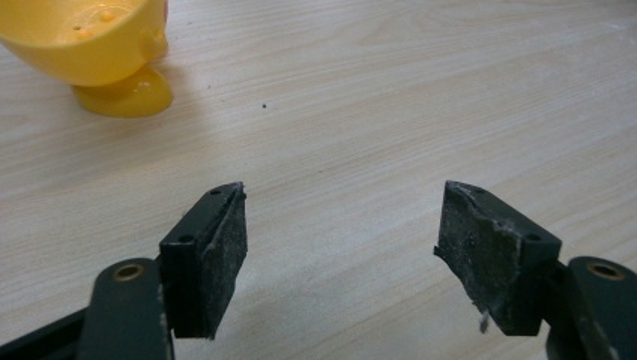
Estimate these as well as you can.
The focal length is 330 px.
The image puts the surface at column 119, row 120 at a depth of 17.2cm.
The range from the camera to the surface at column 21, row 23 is 15.3cm.
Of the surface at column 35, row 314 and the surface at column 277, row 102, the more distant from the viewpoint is the surface at column 277, row 102.
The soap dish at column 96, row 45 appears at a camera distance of 12.9cm.
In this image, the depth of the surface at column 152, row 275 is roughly 6.4cm.
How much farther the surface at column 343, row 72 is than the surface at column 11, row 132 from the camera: 5.2cm.
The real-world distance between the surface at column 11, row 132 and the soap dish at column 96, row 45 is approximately 7.8cm.
